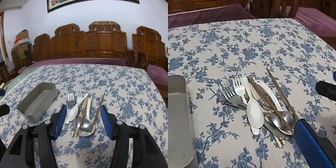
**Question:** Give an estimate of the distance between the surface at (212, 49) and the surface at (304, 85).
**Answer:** 30.5 centimetres

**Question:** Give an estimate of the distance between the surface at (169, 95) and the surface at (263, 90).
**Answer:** 22.3 centimetres

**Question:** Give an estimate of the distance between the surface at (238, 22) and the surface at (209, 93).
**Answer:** 45.2 centimetres

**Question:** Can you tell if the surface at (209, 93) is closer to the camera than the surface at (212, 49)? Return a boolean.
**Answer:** true

